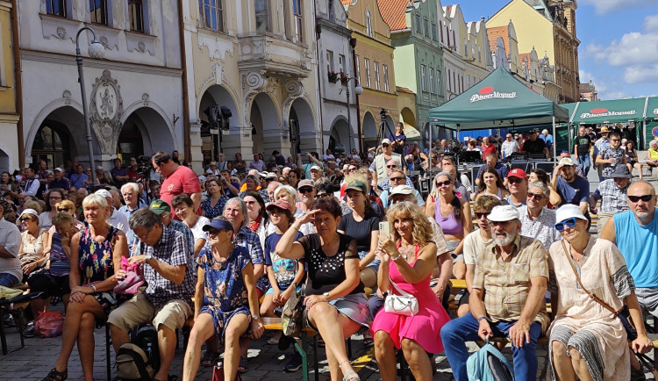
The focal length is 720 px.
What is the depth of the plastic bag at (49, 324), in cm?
763.3
